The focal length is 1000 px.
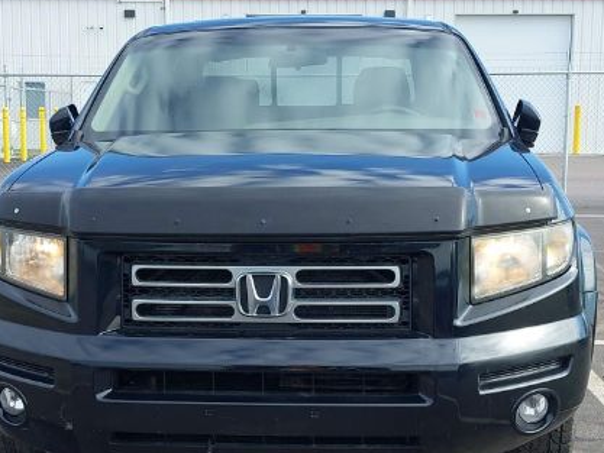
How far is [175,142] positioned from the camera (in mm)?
3780

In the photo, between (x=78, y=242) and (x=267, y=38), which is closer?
(x=78, y=242)

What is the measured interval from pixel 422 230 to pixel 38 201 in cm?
122

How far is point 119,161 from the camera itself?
346 centimetres

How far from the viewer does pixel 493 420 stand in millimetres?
2990

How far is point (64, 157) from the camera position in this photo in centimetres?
368

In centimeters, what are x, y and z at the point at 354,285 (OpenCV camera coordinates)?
(15, 18, 298)

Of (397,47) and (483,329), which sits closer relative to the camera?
(483,329)

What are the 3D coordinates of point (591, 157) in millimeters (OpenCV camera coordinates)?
(8431, -2013, 29579)

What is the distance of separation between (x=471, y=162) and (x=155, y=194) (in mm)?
1088

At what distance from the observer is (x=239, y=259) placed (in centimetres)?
298

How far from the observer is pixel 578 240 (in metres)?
3.43

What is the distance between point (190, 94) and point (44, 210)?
50.7 inches

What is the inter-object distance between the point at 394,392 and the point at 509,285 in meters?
0.49

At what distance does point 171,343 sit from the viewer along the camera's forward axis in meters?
2.95

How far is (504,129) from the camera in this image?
409cm

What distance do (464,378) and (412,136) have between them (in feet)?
3.93

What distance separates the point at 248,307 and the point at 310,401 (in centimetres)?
33

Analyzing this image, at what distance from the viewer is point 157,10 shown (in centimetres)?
3021

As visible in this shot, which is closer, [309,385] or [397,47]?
[309,385]

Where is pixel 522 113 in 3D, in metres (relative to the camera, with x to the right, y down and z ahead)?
(0.91, -0.47, 4.22)
